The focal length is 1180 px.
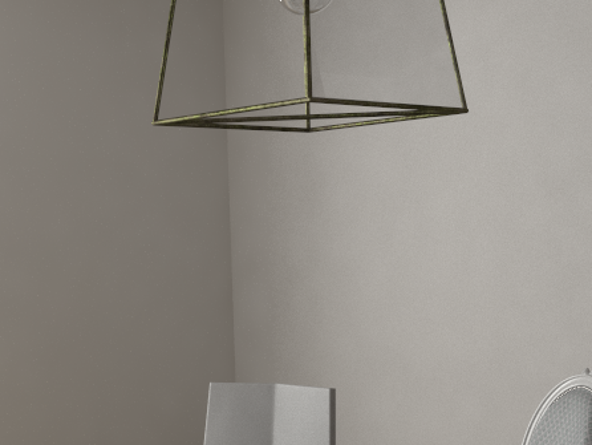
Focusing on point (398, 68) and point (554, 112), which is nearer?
point (398, 68)

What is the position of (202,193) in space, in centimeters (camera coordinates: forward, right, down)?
(569, -45, -14)

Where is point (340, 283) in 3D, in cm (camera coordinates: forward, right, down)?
(529, 20, 28)

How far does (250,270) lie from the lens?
5.71 metres

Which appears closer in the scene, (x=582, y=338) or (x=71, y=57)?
(x=582, y=338)

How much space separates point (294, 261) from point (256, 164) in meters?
0.52

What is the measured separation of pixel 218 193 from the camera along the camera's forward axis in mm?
5763

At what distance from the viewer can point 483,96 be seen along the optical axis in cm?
473

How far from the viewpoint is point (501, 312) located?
468cm

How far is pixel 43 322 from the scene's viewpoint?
16.5 ft

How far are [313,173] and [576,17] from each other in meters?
1.44

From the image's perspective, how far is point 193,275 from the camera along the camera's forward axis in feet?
18.5

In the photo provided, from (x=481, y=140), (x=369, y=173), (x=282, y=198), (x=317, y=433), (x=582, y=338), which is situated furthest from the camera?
(x=282, y=198)

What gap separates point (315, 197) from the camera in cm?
539

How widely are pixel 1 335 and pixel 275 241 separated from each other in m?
1.39

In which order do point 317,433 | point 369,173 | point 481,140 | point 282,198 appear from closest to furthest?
point 317,433 → point 481,140 → point 369,173 → point 282,198

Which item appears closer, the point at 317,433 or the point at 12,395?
the point at 317,433

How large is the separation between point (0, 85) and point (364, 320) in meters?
1.85

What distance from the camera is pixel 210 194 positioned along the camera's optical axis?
573cm

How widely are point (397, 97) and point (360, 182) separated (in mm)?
3665

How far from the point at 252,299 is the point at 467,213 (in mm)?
1345

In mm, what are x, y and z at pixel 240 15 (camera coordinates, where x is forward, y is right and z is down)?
(5731, -266, -981)

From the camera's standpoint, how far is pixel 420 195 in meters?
4.96
